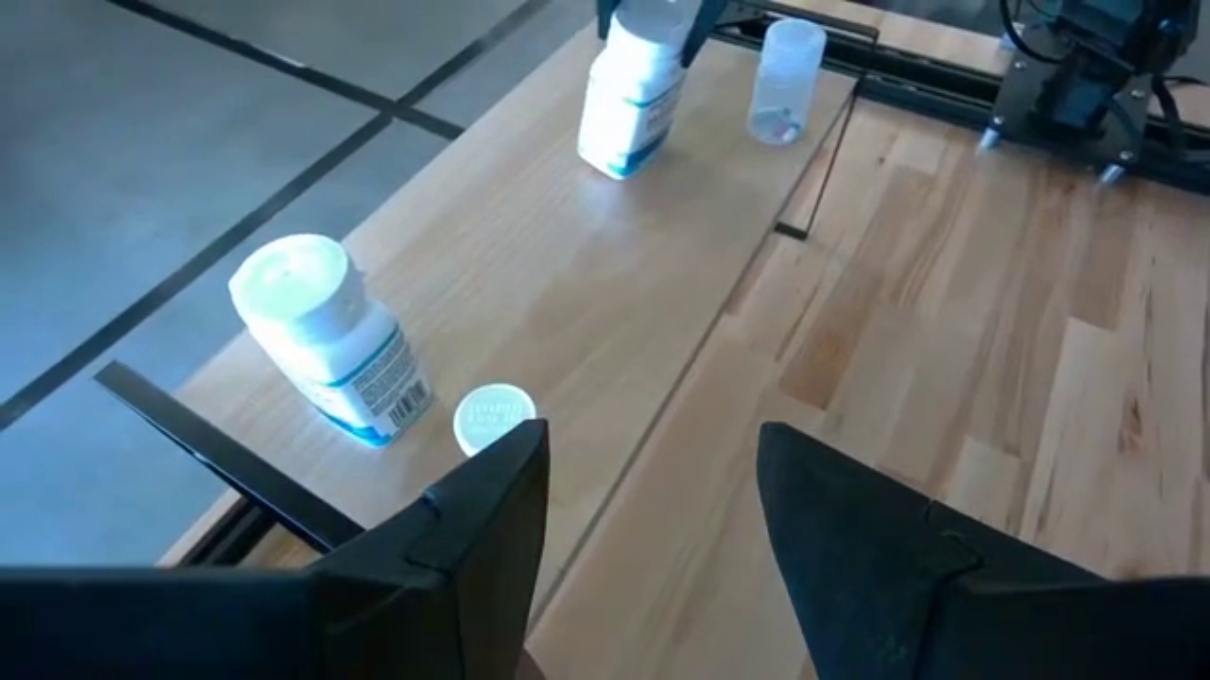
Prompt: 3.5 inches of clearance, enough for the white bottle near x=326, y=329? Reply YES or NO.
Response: YES.

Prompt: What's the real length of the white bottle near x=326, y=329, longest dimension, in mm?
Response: About 88 millimetres.

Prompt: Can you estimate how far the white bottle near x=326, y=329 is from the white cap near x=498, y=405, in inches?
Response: About 2.5 inches.

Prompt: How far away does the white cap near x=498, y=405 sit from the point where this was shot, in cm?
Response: About 19.5 centimetres.

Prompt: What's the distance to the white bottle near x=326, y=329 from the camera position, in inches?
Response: About 7.9 inches.

